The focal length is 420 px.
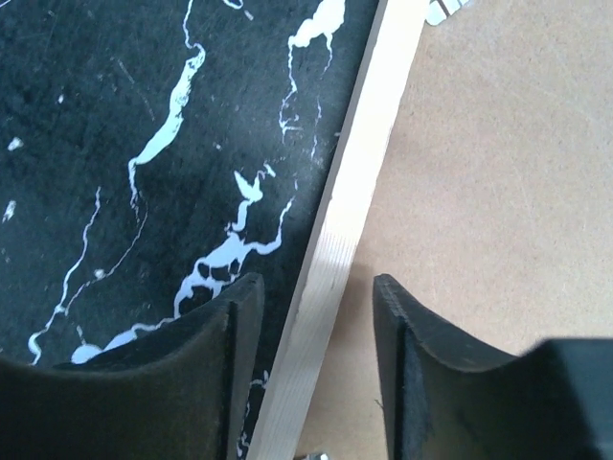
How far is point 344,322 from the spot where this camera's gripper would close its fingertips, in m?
0.03

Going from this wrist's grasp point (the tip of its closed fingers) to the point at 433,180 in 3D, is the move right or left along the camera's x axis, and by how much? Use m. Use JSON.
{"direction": "right", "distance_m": 0.047}

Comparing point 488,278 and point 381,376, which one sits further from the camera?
point 488,278

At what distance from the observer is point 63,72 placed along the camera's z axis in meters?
0.15

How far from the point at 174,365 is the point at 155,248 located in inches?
3.87

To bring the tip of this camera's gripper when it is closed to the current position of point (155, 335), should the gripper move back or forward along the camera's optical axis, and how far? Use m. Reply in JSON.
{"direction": "back", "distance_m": 0.058}

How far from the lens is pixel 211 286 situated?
165 millimetres

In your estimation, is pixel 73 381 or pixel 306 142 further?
pixel 306 142

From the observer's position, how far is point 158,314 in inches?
6.49

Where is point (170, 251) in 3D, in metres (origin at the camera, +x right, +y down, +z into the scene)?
(-0.052, 0.008, 0.162)

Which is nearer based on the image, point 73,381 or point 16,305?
point 73,381

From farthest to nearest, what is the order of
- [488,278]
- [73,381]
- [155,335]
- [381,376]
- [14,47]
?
1. [488,278]
2. [14,47]
3. [381,376]
4. [155,335]
5. [73,381]

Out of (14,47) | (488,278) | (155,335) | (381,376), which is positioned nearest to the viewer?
(155,335)

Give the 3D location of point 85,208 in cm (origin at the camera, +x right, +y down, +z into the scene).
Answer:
(-8.0, -0.8, 15.7)

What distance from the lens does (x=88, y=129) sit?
0.15m

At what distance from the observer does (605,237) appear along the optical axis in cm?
17.3

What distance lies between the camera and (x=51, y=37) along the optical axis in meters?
0.15

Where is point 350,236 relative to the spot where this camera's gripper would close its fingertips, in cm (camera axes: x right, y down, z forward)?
(1.3, -1.7, 0.1)

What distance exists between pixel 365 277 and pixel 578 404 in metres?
0.13

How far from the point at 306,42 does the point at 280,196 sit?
2.32 inches

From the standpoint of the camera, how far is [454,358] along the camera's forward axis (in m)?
0.07

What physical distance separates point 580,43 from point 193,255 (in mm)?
174

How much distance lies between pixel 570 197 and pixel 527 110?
4.2 centimetres

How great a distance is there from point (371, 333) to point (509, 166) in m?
0.09

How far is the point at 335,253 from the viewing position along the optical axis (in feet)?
0.49

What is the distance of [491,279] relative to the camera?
0.17 metres

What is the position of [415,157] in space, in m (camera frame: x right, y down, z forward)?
(0.042, -0.028, 0.158)
